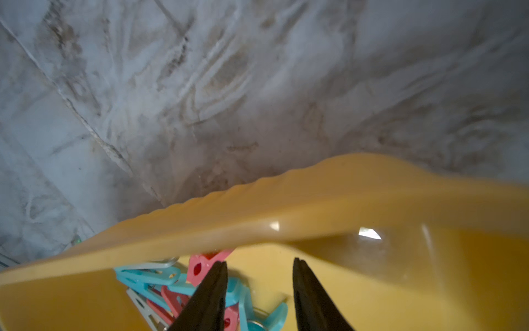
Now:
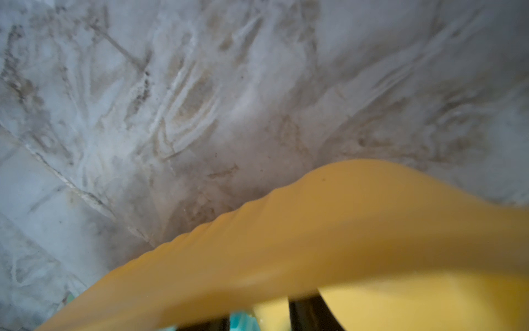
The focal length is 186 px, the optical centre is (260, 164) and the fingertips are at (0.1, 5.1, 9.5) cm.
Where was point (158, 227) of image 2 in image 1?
[172, 189]
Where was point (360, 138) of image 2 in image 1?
[380, 136]
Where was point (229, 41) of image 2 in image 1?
[271, 20]
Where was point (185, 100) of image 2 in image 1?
[218, 71]
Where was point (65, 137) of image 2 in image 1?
[97, 88]
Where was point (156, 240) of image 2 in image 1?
[167, 201]
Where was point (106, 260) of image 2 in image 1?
[117, 212]
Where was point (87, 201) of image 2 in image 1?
[108, 153]
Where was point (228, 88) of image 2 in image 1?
[262, 67]
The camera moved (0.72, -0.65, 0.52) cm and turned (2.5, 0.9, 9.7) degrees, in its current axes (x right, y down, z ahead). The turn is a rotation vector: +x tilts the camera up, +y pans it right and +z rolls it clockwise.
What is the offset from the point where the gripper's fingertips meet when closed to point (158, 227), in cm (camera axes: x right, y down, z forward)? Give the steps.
In image 1: (172, 189)
Lens distortion: small
With the camera's turn undone = (172, 189) rotated by (-2.5, -0.9, -9.7) degrees = (174, 213)
Parallax in x = 174 - 158 = 16 px
Pixels from centre = 174 - 260 = -86 px
Depth = (focal length * move right - pixels from centre * move ahead) / parallax = (186 * 0.72 - (-86) * 0.52) / 16 = (133.92 - (-44.72)) / 16 = 178.64 / 16 = 11.2 cm
Right of the camera: about -6.1 cm
Down from the camera: about 3.6 cm
From the fingertips = (right, down, depth) - fingertips = (-6.1, 3.6, 11.2) - (0.1, 5.1, 9.5) = (-6.2, -1.5, 1.7) cm
Between the fingers? no
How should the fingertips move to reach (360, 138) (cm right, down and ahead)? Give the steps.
In image 1: (380, 136)
Lens distortion: small
With the camera's turn undone = (380, 136) rotated by (-2.5, -0.9, -9.7) degrees = (369, 125)
Parallax in y = 125 - 138 = -13 px
Pixels from centre = 125 - 164 = -39 px
Depth = (focal length * move down - pixels from centre * move ahead) / parallax = (186 * (-0.65) - (-39) * 0.52) / (-13) = (-120.9 - (-20.28)) / (-13) = -100.62 / (-13) = 7.7 cm
Right of the camera = (x - centre x) * depth / focal length = (360 - 260) * 7.7 / 186 = 4.1 cm
Down from the camera = (y - centre y) * depth / focal length = (138 - 164) * 7.7 / 186 = -1.1 cm
From the fingertips = (right, down, depth) - fingertips = (4.1, -1.1, 7.7) - (0.1, 5.1, 9.5) = (4.0, -6.2, -1.8) cm
Between the fingers? no
